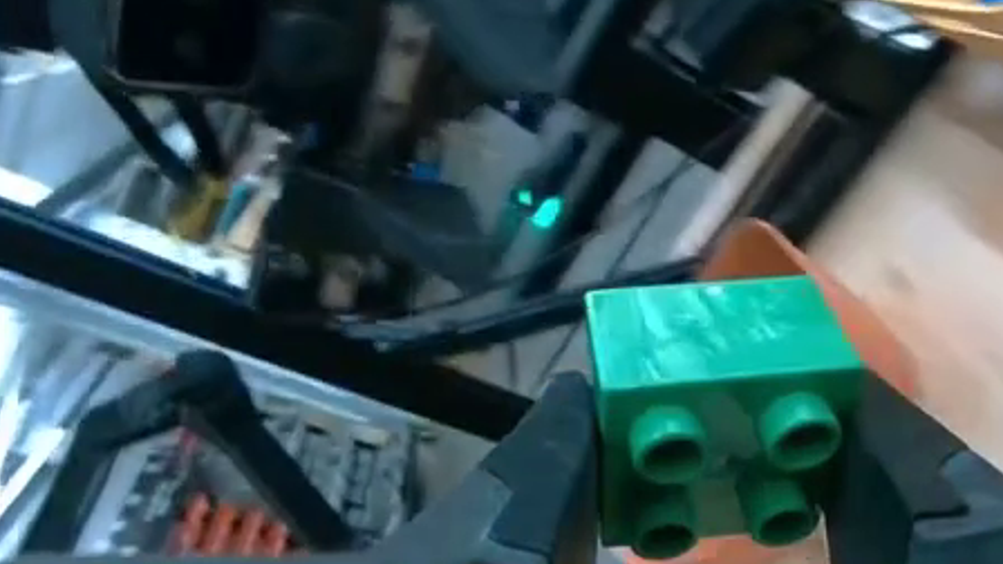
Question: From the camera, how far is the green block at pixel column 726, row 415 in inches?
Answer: 3.5 in

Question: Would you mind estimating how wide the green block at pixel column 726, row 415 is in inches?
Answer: 1.2 in

